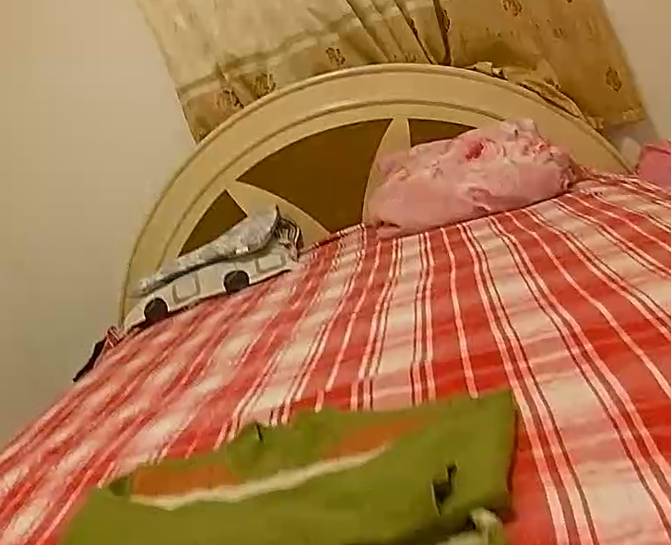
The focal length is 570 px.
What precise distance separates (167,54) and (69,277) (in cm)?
99.8

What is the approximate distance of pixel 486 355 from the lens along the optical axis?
0.587 meters

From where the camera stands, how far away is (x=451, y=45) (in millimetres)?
1799

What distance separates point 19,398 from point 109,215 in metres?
0.856

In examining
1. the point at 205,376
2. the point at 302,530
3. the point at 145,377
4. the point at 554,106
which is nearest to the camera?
the point at 302,530

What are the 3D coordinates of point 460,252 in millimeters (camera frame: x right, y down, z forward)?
(243, -46, 1098)

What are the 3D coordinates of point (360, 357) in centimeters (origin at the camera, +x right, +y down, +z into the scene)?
(3.3, 10.9, 72.5)

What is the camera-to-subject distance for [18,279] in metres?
2.220

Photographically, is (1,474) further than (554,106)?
No

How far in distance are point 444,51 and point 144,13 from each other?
3.458 ft

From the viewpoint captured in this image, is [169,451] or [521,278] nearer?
[169,451]

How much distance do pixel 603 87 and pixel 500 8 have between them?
0.420 meters

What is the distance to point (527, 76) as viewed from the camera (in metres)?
1.761

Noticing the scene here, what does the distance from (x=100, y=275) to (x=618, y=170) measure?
196.0 centimetres

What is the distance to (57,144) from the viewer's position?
2.074 m

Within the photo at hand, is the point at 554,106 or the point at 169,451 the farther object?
the point at 554,106

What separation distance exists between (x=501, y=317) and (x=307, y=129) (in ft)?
4.421

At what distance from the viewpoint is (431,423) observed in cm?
45.3

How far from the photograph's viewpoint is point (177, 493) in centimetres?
51.8

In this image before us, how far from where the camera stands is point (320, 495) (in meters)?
0.407

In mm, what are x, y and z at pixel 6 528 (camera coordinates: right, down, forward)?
(-434, 316, 595)

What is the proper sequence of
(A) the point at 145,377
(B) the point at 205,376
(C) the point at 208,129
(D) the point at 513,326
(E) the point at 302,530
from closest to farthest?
(E) the point at 302,530 → (D) the point at 513,326 → (B) the point at 205,376 → (A) the point at 145,377 → (C) the point at 208,129

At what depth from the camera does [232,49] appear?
188.2cm
